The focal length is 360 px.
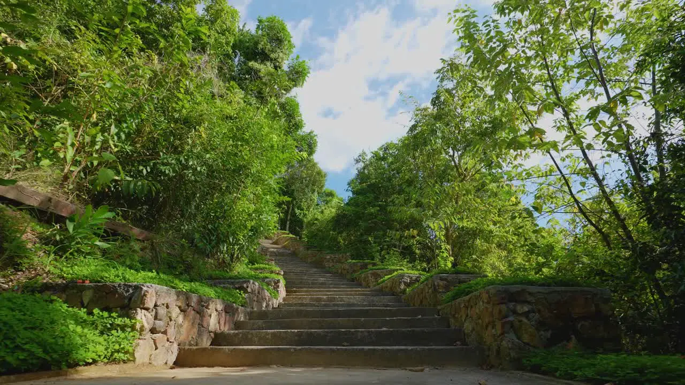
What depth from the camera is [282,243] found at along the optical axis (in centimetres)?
1995

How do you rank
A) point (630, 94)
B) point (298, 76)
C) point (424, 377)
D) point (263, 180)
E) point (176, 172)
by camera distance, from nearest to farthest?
1. point (630, 94)
2. point (424, 377)
3. point (176, 172)
4. point (263, 180)
5. point (298, 76)

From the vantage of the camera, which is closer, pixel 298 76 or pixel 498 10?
pixel 498 10

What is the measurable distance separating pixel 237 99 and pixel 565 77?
5.10 m

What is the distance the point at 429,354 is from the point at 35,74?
5326 millimetres

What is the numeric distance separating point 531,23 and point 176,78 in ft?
14.5

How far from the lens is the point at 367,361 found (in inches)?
145

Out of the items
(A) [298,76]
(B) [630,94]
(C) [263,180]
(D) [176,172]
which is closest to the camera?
(B) [630,94]

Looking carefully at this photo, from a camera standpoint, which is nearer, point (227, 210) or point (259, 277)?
point (227, 210)

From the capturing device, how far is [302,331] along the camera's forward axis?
14.2 feet

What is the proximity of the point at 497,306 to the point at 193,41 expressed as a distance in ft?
33.0

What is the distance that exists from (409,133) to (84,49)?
7041 millimetres

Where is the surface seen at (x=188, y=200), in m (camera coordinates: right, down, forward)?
(-2.09, 0.11, 4.84)

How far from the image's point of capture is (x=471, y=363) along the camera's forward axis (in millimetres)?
3584

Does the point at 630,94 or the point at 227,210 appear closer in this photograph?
the point at 630,94

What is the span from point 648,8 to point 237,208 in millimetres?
5427

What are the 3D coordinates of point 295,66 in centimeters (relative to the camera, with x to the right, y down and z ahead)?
(-211, -569, 1598)

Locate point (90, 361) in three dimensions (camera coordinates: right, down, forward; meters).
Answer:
(-2.00, 1.35, 2.83)

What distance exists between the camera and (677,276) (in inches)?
115

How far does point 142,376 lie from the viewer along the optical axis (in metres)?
2.82

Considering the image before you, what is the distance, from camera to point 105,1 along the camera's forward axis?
23.3 feet

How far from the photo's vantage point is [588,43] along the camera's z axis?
3.68 metres

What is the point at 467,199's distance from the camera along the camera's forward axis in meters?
6.45
